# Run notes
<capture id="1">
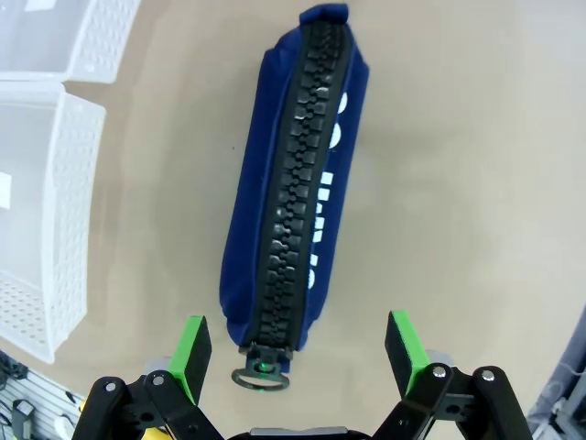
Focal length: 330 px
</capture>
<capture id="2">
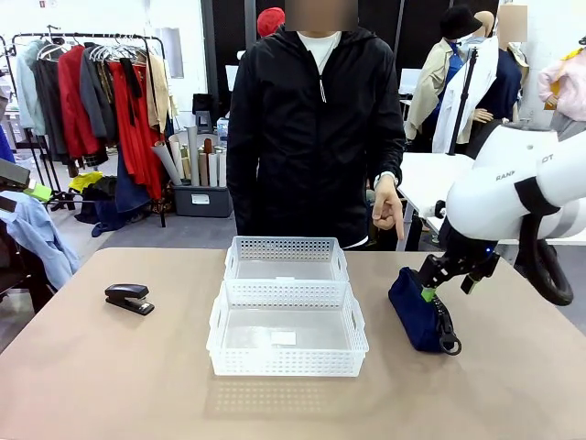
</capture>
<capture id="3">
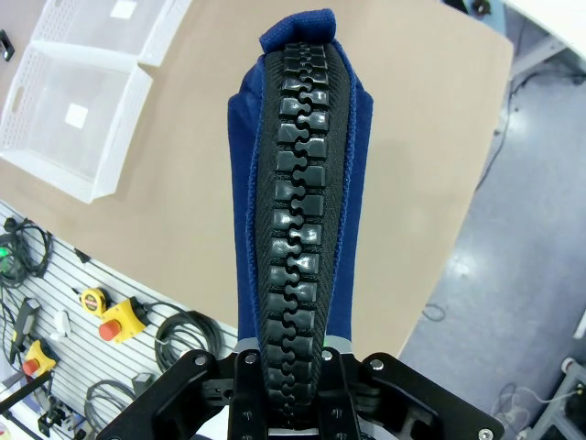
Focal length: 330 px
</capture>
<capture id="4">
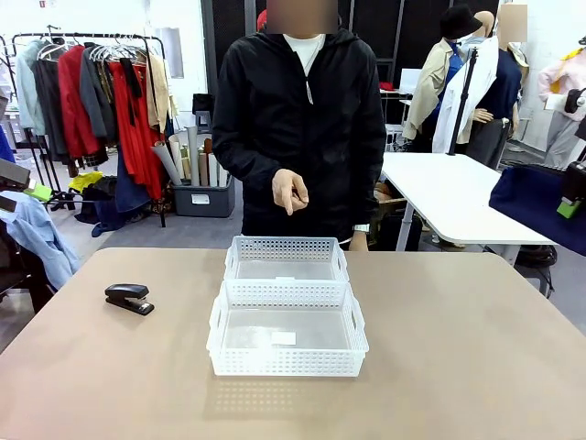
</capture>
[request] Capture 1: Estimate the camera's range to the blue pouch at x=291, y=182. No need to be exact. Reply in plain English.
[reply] Along the camera's viewing axis, the blue pouch at x=291, y=182 is 15 cm out.
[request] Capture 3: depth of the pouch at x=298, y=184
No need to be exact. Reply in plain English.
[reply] The distance from the camera to the pouch at x=298, y=184 comes out to 7 cm.
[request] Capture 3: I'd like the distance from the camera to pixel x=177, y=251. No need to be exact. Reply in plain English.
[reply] The camera sees pixel x=177, y=251 at a depth of 49 cm.
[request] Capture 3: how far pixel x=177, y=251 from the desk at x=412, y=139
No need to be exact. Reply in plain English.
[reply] From pixel x=177, y=251 to the desk at x=412, y=139 it is 38 cm.
